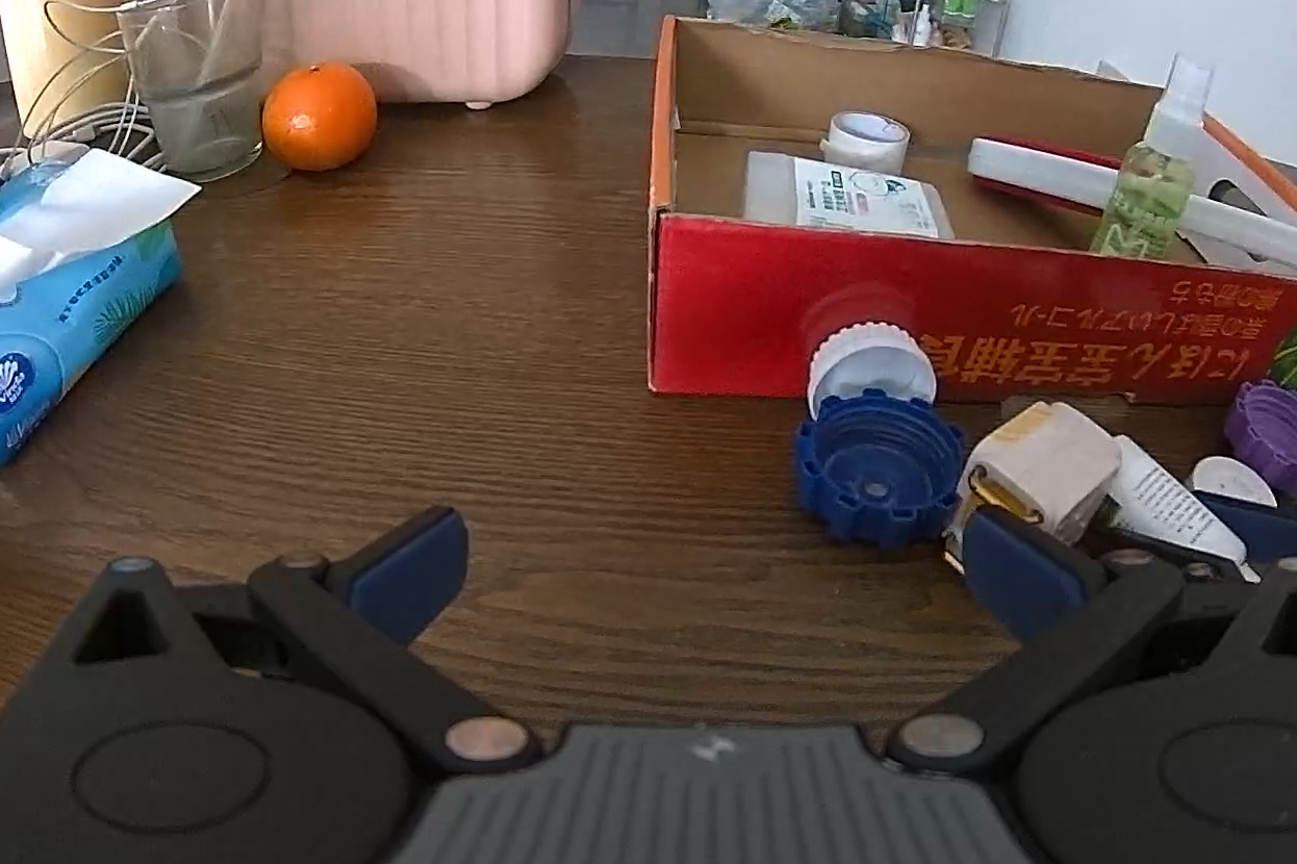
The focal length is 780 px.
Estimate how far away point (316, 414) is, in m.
0.245
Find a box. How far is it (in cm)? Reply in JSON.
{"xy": [1010, 307], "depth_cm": 24.9}
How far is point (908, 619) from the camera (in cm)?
20.6
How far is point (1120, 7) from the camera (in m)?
1.337
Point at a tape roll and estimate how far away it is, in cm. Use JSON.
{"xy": [859, 137], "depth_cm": 42.9}
